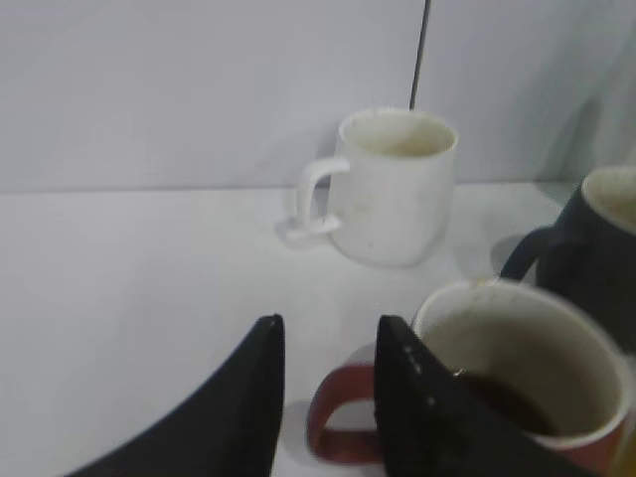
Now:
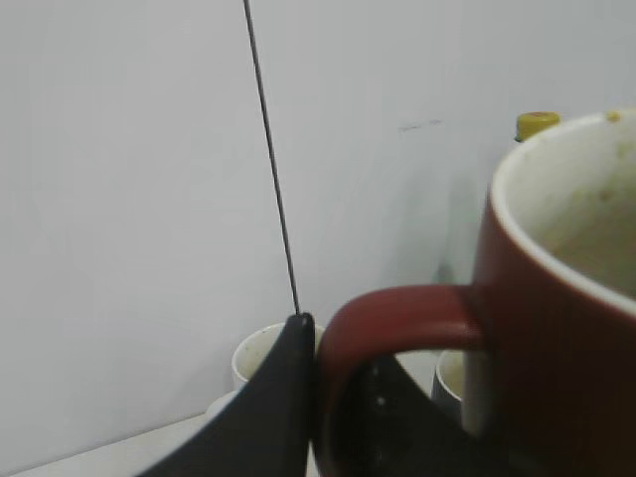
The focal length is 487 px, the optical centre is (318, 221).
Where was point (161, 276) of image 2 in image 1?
[277, 15]
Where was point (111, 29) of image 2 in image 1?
out of view
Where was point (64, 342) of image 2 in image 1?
[162, 64]
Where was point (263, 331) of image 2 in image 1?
[376, 114]
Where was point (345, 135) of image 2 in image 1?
out of view
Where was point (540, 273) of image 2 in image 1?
on the gripper
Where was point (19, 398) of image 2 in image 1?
[109, 114]
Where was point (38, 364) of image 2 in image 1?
[133, 81]
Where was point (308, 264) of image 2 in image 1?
[442, 50]
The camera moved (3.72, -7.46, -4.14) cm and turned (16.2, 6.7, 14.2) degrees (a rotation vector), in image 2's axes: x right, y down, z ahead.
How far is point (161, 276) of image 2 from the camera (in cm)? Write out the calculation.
In image 1: (277, 15)
Lens distortion: small
Corrected for the turn = (277, 15) rotated by (-16.2, -6.7, -14.2) degrees = (193, 182)
Disparity in y = 182 - 276 = -94 px
Pixels from centre = 182 - 221 = -39 px
Depth = (focal length * move down - pixels from centre * move ahead) / disparity = (487 * (-7.46) - (-39) * (-4.14)) / (-94) = (-3633.02 - 161.46) / (-94) = -3794.48 / (-94) = 40.4 cm
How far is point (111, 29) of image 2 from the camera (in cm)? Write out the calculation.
In image 1: out of view, so can't triangulate
Depth: about 34.9 cm
